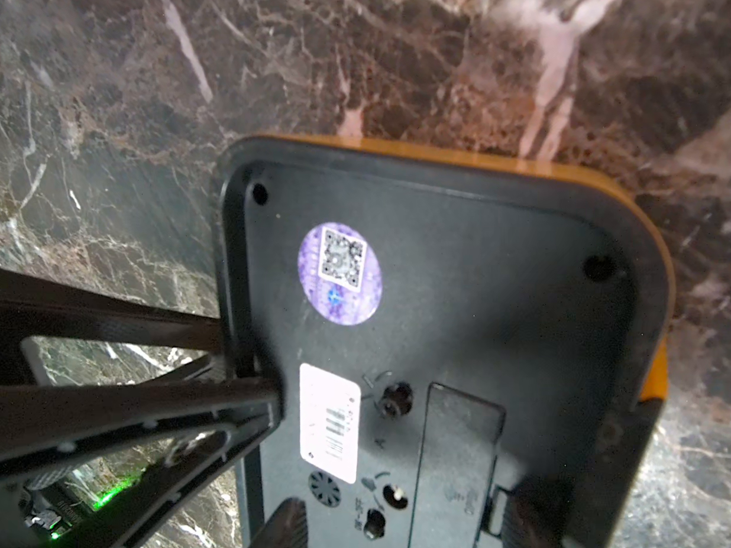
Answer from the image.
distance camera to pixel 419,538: 4.1 in
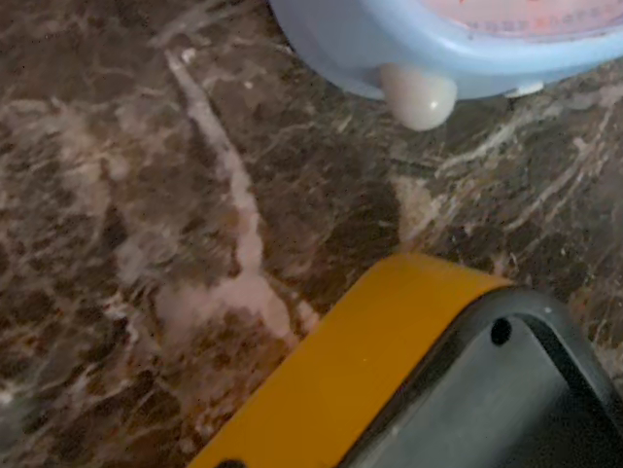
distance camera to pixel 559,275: 6.9 in
